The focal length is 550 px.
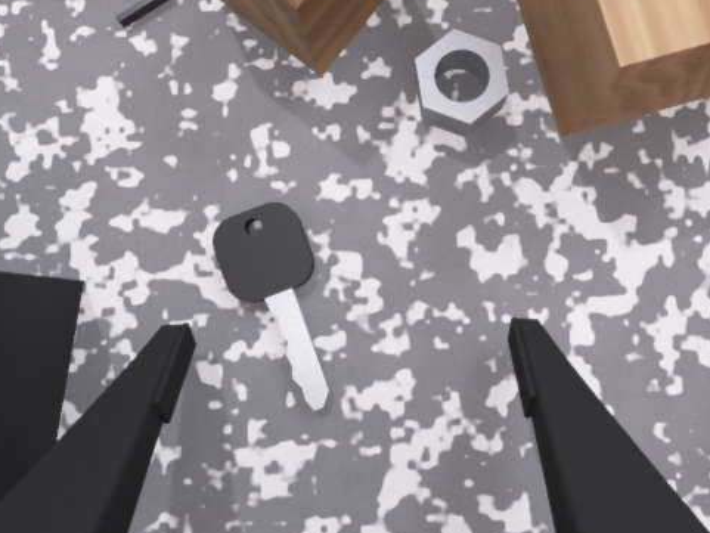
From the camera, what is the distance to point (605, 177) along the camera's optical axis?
12.6 centimetres

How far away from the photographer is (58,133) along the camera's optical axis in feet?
0.458

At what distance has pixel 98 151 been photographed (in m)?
0.138

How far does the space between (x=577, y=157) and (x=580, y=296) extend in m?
0.033

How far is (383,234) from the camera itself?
13.0 cm

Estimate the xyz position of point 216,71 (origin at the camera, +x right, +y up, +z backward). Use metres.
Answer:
(-0.033, 0.048, -0.137)

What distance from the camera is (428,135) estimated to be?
131 millimetres

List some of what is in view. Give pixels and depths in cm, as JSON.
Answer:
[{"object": "nut", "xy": [470, 61], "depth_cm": 12.6}, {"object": "key", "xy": [275, 282], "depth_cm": 12.8}]

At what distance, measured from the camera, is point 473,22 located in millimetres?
132

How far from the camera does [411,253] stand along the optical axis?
0.129 metres

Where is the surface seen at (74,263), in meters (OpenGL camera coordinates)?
(-0.066, 0.001, -0.137)

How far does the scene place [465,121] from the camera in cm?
12.0
